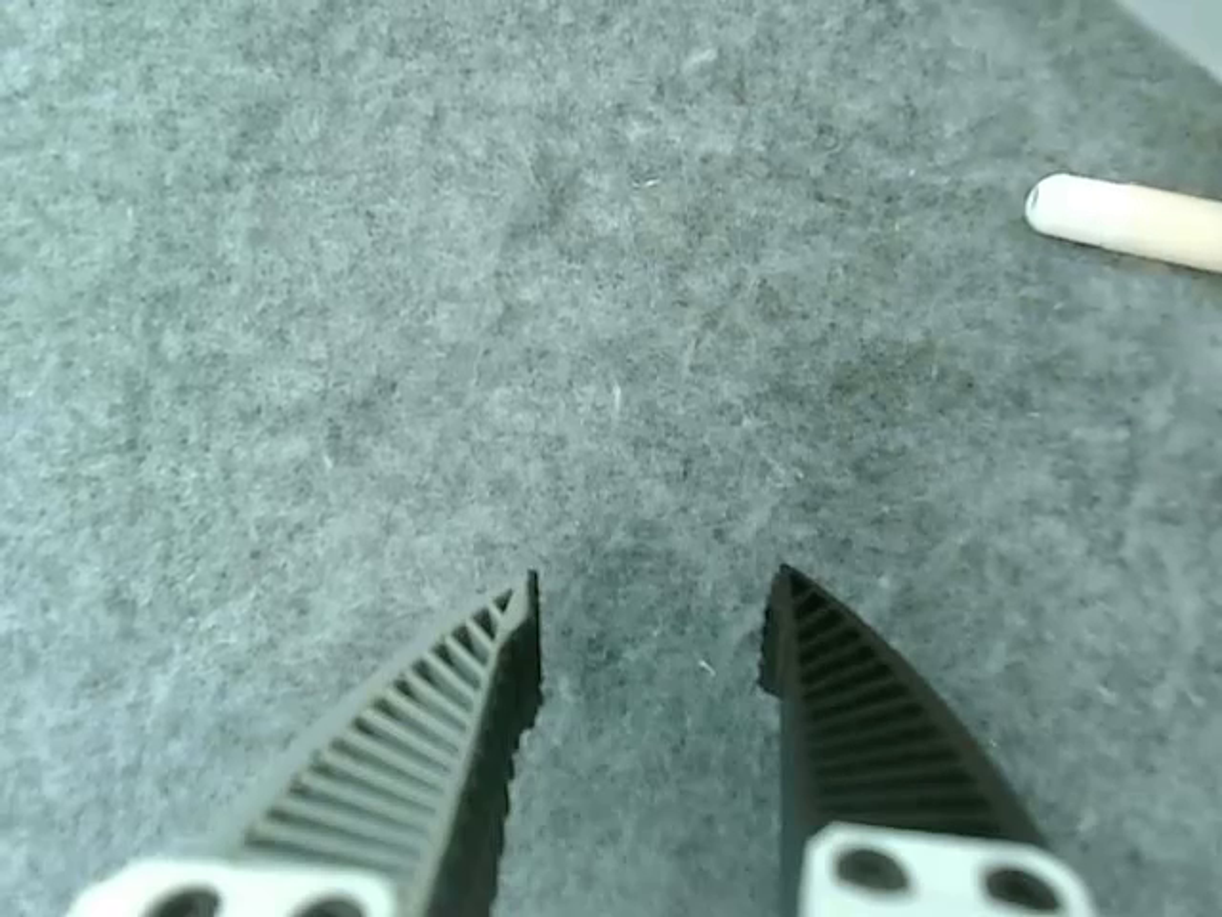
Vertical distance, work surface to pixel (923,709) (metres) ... 0.050
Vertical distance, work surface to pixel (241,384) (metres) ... 0.000
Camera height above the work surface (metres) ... 0.154
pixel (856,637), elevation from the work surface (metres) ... 0.037
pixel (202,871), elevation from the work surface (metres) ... 0.075
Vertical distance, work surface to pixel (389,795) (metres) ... 0.062
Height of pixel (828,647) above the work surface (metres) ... 0.038
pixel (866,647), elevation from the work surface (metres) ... 0.039
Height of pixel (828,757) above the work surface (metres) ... 0.056
